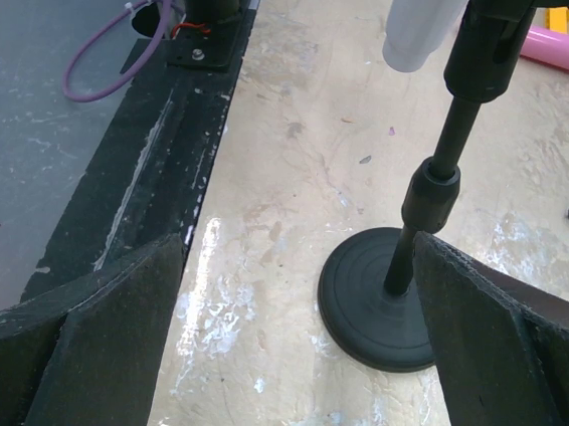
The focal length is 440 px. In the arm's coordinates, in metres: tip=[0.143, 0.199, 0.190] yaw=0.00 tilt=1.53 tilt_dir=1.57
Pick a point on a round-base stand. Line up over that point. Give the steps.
Round-base stand: at (372, 320)
Going straight down, the gripper lands at: (294, 410)
Gap right in the picture ~ 0.054 m
Gap up in the picture ~ 0.053 m
Picture right, in the arm's axes = (cos(yaw), sin(yaw)) = (cos(0.00), sin(0.00)) = (1.000, 0.000)
Picture up, in the arm's axes = (-sin(yaw), cos(yaw)) = (0.000, 1.000)
Move = gap right * picture right + gap up * picture up = 0.054 * (1.000, 0.000) + 0.053 * (0.000, 1.000) = (0.054, 0.053) m
Goal = tip + move = (0.143, 0.199) + (0.054, 0.053) = (0.197, 0.252) m
Length of the move = sqrt(0.054**2 + 0.053**2) = 0.076 m
Lined up before the move (within 0.02 m)? 0.076 >= 0.02, so no
